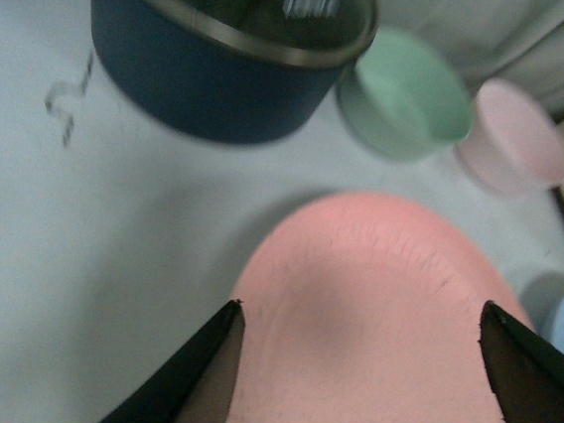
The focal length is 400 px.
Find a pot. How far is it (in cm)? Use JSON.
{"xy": [223, 66], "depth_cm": 19.2}
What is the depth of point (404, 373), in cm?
23.4
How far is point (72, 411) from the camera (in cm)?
16.2
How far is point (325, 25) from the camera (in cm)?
21.2
